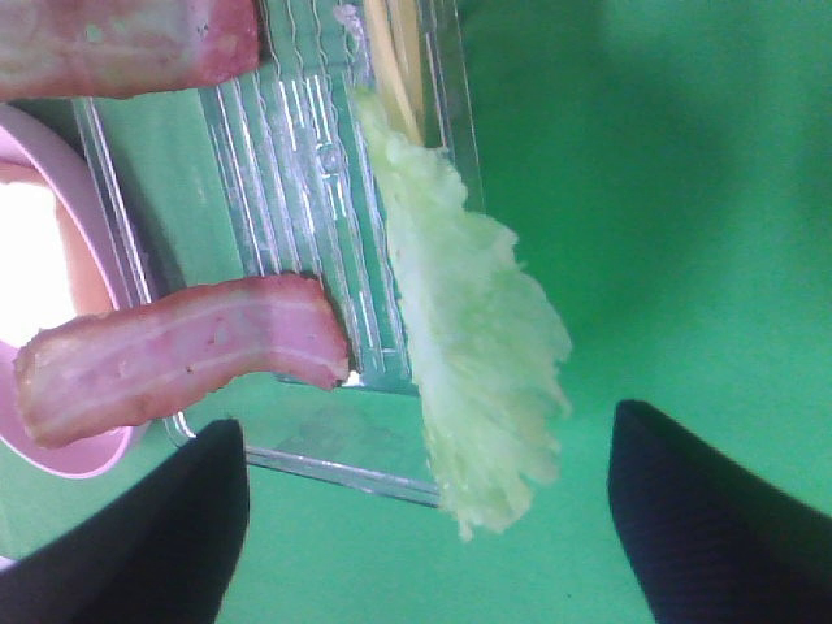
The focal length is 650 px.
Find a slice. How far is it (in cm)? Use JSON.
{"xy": [94, 376], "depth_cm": 22.9}
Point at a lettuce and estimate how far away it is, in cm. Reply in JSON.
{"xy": [486, 337], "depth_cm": 14.8}
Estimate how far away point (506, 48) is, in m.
0.194
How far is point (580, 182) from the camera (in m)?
0.195
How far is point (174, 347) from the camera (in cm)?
25.1
